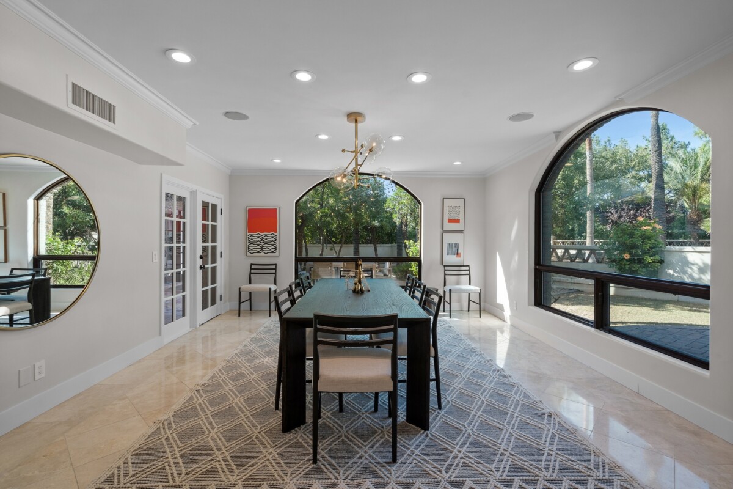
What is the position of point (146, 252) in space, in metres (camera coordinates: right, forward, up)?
(-2.34, 3.77, -0.09)

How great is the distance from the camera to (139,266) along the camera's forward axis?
3.64 meters

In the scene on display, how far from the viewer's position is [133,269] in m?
3.54

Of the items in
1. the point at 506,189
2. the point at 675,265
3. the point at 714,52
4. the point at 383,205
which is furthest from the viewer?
the point at 383,205

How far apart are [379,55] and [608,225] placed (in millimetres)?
2746

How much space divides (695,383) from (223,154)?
17.9 ft

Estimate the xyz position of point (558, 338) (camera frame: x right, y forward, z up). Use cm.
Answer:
(215, 396, -106)

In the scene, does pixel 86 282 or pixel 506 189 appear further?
pixel 506 189

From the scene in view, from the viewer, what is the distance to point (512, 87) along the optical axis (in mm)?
2818

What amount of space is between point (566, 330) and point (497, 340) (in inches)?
31.2

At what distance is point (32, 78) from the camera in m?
1.95

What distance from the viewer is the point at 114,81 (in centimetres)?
257

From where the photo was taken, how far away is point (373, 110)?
10.8 ft

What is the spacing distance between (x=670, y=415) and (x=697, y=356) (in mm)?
468

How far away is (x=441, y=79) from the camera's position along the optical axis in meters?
2.68

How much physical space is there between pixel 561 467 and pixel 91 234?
12.3ft

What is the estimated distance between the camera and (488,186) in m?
6.11

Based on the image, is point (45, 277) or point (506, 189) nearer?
point (45, 277)

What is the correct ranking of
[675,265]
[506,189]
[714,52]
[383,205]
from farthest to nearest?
[383,205] → [506,189] → [675,265] → [714,52]

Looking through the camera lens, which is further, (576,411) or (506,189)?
(506,189)

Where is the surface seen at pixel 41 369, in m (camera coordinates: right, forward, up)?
(-2.29, 2.50, -0.88)

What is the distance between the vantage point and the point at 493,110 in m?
3.30

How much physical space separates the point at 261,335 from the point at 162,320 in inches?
44.6
